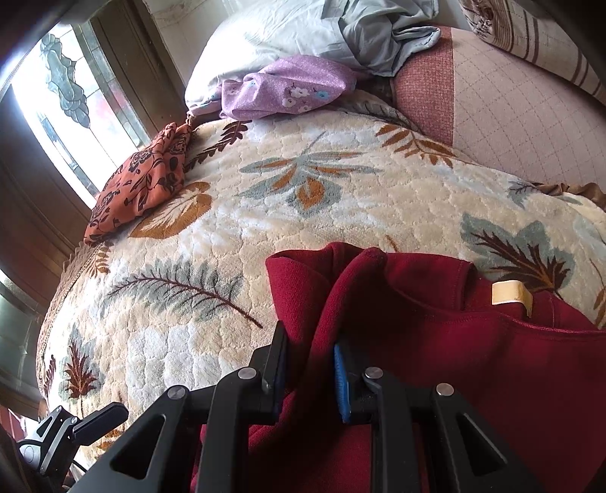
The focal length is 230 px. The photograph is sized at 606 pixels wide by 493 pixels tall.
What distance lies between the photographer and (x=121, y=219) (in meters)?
0.290

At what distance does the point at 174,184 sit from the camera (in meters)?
0.302

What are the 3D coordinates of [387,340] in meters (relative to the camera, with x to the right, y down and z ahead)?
(0.049, 0.042, 0.128)

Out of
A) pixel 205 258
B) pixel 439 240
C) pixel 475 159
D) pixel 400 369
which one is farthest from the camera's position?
pixel 475 159

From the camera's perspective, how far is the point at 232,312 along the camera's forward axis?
0.605 feet

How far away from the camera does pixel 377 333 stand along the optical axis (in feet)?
0.427

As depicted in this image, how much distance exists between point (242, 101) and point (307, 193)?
0.195 meters

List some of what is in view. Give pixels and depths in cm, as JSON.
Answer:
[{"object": "dark red knit garment", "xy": [473, 379], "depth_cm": 9.5}]

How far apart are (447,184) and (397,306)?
6.71 inches

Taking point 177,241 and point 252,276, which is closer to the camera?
point 252,276

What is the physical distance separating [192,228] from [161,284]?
7.8 centimetres

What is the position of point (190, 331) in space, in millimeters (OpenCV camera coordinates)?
(-100, 54, 182)

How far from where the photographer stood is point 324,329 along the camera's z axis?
3.90 inches

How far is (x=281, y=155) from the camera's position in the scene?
289 mm

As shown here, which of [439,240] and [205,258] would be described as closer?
[439,240]

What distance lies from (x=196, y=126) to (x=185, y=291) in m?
0.428

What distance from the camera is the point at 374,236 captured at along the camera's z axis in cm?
19.4

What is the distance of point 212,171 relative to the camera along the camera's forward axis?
1.048 ft
